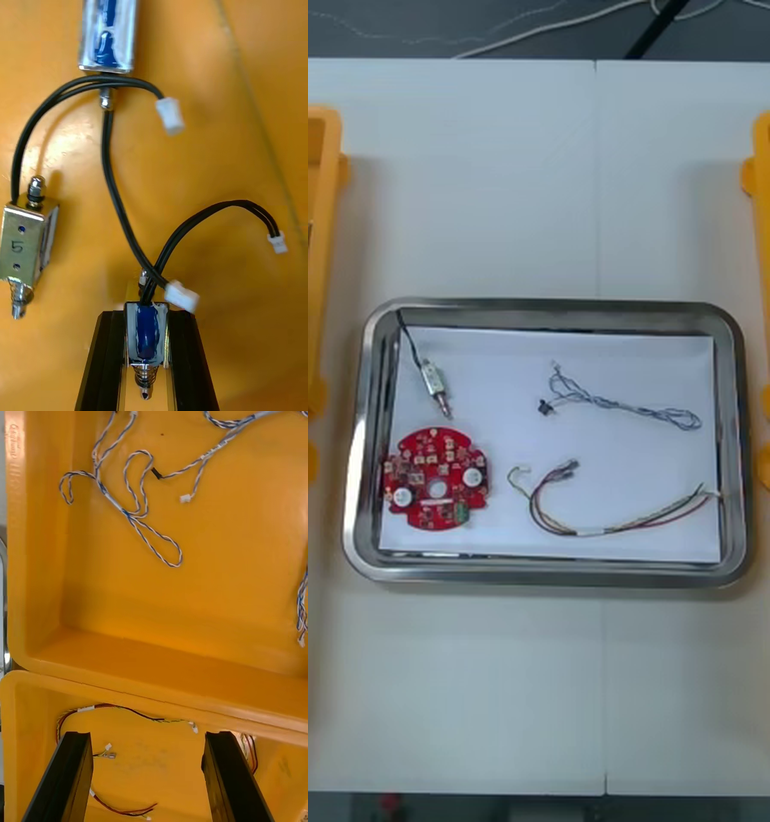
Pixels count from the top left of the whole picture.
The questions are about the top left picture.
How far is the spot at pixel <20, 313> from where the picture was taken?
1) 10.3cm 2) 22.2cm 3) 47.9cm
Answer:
1
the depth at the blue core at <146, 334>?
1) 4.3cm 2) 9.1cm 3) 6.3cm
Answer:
2
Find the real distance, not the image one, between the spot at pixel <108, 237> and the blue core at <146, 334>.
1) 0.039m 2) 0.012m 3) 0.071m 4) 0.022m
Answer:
1
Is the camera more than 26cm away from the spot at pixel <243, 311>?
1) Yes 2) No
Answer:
2
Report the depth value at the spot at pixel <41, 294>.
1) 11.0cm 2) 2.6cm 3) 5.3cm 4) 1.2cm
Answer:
1
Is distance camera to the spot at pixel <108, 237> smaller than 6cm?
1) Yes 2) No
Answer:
2
